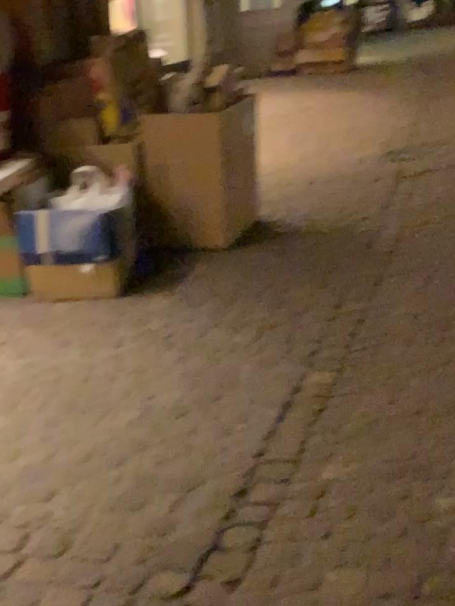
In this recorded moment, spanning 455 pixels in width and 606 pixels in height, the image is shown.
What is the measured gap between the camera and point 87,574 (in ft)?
7.56

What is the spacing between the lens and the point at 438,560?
2.19 metres

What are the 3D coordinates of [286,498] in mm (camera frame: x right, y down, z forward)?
(150, 496, 2549)

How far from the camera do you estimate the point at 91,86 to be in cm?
476

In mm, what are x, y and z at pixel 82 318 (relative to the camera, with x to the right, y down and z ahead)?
(-583, 63, 4048)

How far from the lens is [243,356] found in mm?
3523

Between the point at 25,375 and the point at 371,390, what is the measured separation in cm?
119

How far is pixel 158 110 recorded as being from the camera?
4831 mm

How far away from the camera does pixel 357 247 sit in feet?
15.2

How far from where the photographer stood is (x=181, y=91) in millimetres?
4927

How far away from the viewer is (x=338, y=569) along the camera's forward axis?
2.21 metres

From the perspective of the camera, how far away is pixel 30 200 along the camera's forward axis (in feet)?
14.3

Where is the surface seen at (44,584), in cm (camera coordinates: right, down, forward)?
(-42, 65, 227)
